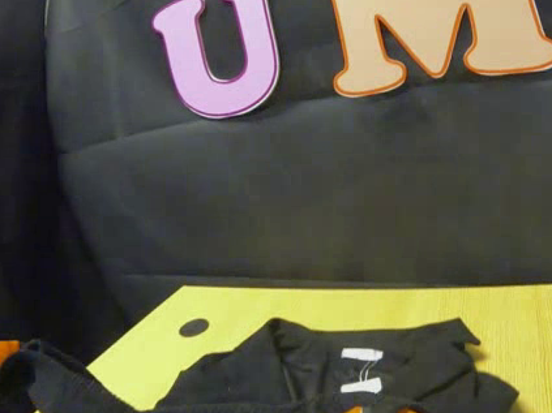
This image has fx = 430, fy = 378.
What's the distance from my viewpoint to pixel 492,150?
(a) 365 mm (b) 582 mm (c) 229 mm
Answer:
(b)
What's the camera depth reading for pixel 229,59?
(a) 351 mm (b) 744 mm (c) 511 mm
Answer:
(b)
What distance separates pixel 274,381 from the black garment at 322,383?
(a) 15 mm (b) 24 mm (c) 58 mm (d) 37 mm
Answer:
(c)
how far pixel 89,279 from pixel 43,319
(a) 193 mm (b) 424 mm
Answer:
(a)
